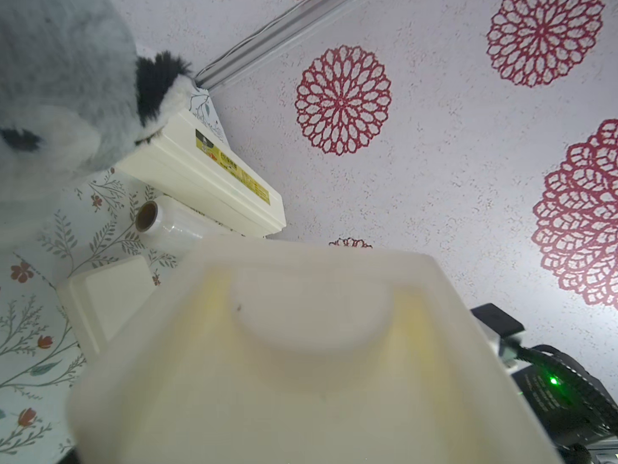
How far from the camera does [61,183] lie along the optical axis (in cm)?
14.2

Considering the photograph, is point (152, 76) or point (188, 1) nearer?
point (152, 76)

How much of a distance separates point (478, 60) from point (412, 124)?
15.5cm

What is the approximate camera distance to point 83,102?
121 mm

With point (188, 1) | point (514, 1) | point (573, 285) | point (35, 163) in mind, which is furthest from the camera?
point (573, 285)

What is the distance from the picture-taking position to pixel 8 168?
4.62 inches

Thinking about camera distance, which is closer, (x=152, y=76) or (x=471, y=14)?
(x=152, y=76)

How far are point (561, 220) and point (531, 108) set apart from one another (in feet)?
0.727

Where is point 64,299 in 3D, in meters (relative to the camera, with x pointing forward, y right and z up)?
(0.262, -0.238, -0.061)

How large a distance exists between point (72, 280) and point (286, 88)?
58.2cm

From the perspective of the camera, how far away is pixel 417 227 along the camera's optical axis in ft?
2.252

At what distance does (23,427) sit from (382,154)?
2.229ft

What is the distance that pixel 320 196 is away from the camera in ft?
2.389

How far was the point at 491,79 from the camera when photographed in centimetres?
58.8

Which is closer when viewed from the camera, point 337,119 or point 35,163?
point 35,163

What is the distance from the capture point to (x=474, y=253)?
0.669 metres

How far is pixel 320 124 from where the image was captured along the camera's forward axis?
687 millimetres

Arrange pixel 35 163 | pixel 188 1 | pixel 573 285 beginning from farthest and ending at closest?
pixel 573 285 → pixel 188 1 → pixel 35 163

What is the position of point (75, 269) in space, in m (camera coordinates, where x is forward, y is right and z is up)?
(0.283, -0.245, -0.037)

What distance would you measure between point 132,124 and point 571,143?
0.747 m

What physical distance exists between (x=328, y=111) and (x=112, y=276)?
1.798ft

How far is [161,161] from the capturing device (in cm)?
36.6

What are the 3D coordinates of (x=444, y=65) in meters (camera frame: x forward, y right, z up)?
(0.600, 0.272, 0.317)
